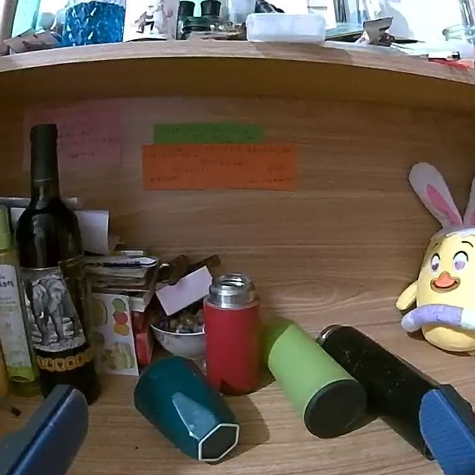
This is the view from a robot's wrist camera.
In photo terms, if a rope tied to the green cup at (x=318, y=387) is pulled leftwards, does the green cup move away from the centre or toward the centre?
Toward the centre.

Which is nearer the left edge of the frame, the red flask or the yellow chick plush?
The red flask.

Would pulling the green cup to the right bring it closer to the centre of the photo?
No.

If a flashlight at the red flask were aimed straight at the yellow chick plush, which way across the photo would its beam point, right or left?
Right.

